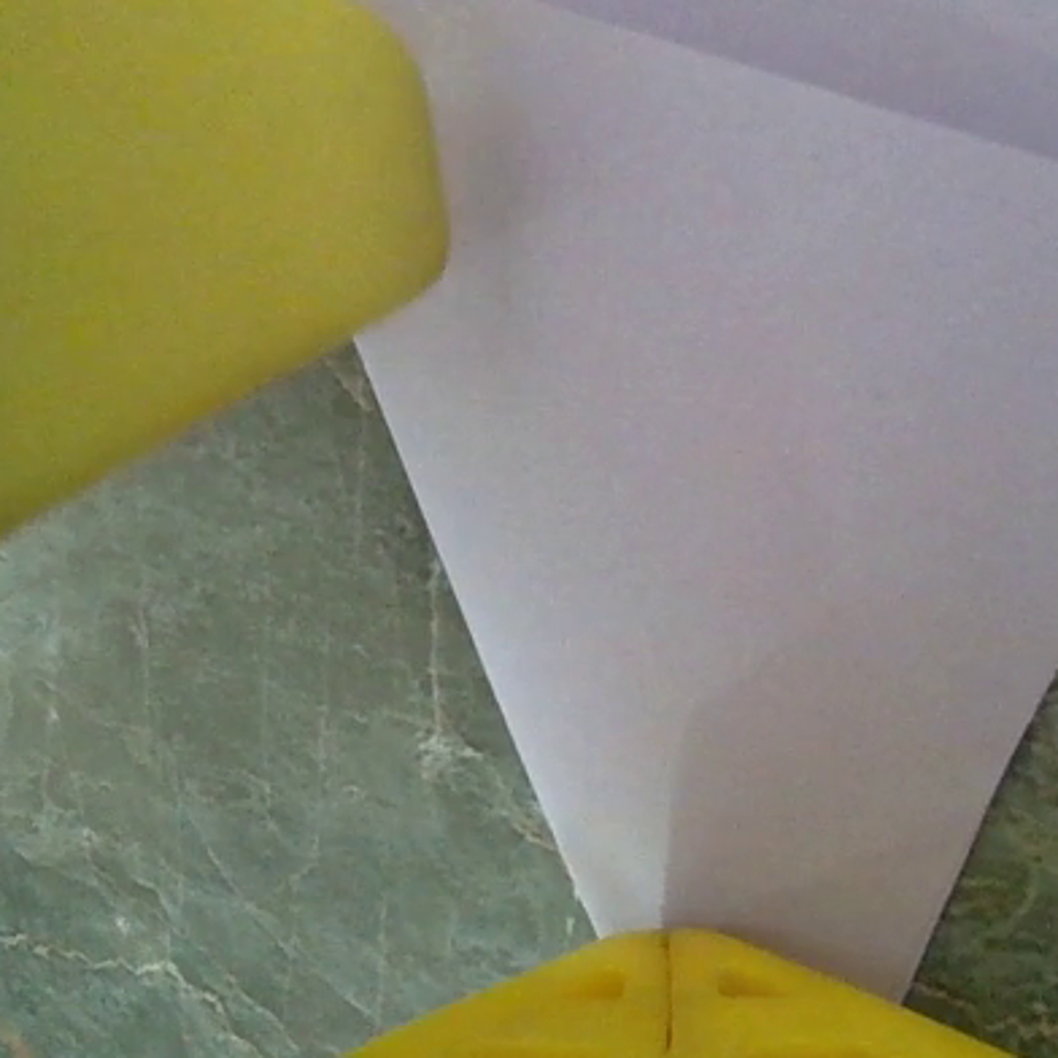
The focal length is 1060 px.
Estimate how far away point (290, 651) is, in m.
0.118
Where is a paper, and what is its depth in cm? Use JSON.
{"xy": [789, 392], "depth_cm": 8.1}
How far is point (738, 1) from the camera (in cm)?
8.0
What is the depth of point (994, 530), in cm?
7.5
